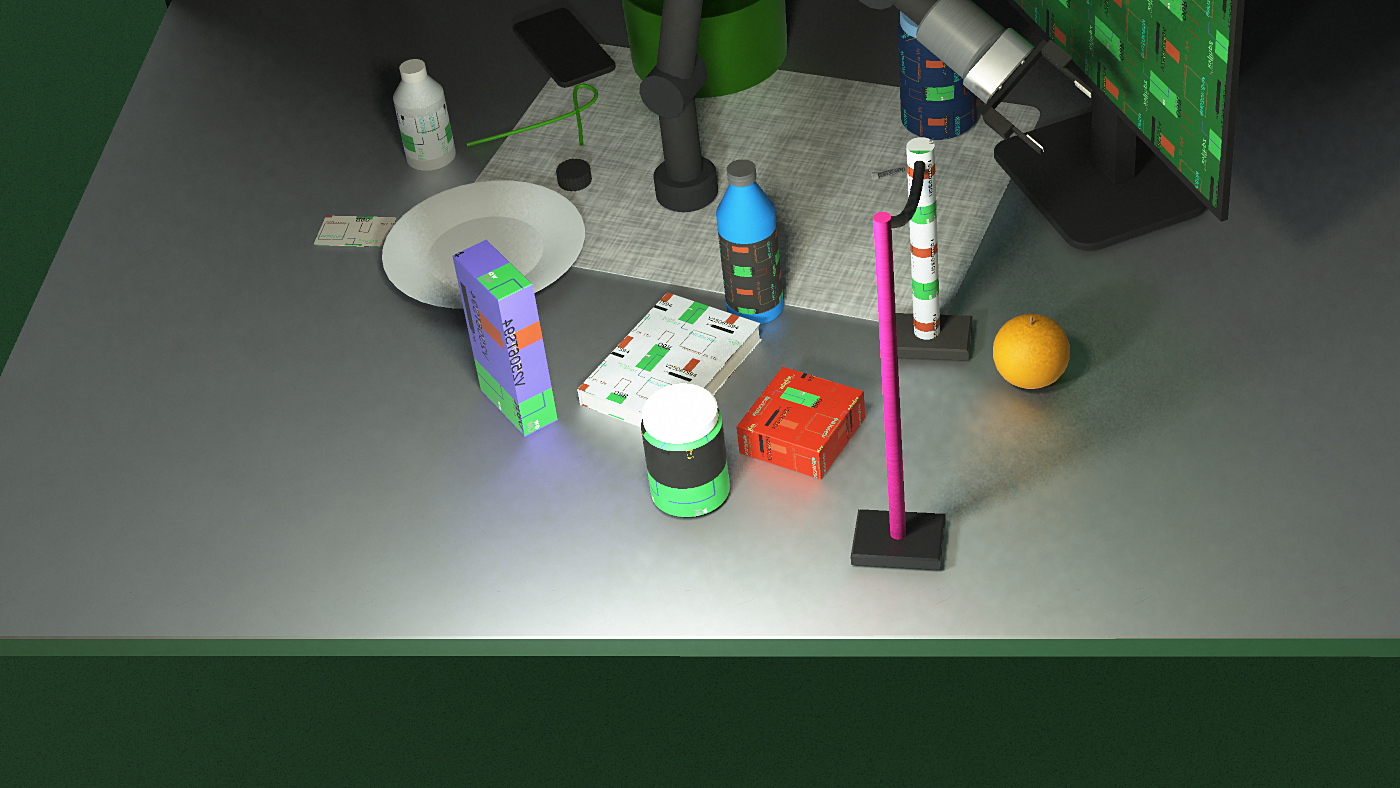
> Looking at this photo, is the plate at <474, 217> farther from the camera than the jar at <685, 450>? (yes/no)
Yes
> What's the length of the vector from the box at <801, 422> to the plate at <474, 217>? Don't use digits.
Two feet
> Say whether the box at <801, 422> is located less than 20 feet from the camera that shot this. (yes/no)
Yes
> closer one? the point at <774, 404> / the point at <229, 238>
The point at <774, 404>
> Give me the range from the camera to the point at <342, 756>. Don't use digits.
Ten feet
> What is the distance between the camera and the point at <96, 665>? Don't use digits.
Eleven feet
